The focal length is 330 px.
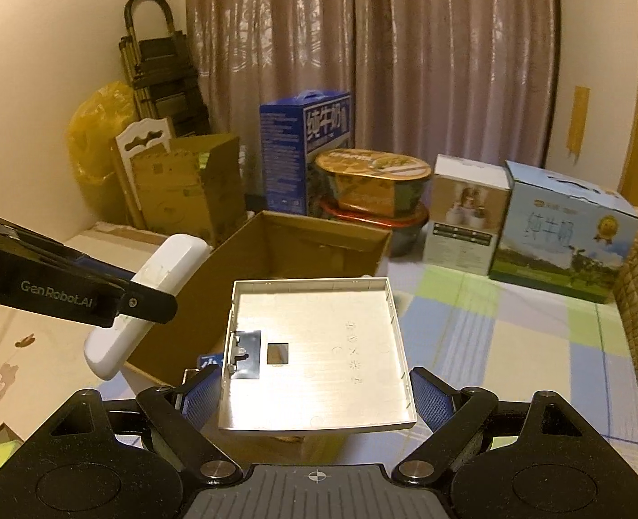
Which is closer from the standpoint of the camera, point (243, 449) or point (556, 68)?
point (243, 449)

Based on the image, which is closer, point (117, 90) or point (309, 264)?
point (309, 264)

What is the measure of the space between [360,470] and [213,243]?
1.331 metres

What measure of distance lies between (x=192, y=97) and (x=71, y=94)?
0.765 meters

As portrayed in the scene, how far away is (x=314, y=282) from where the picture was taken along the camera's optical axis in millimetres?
172

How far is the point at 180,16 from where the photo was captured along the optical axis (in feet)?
4.998

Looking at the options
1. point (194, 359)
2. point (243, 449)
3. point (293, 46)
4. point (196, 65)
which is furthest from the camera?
point (196, 65)

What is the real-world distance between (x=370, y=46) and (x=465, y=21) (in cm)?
43.0

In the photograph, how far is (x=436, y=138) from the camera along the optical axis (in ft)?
4.619

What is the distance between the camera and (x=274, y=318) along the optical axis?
0.527 ft

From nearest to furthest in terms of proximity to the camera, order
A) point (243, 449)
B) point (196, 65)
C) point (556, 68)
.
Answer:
point (243, 449) → point (556, 68) → point (196, 65)

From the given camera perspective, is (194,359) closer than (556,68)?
Yes

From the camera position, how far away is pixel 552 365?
407mm

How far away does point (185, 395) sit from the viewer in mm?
97

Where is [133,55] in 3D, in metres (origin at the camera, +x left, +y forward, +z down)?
(0.949, 1.333, -1.086)

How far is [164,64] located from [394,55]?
1221 mm

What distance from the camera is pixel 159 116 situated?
5.116 ft

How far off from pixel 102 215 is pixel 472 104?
1.828 meters

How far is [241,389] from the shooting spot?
13.3 cm

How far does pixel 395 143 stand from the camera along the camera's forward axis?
4.814 ft

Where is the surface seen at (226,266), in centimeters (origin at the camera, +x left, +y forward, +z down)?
(13.2, 47.0, 0.8)

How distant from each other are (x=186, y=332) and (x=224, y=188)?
3.241ft

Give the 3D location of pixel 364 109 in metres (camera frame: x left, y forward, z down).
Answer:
(-0.201, 1.392, -0.669)
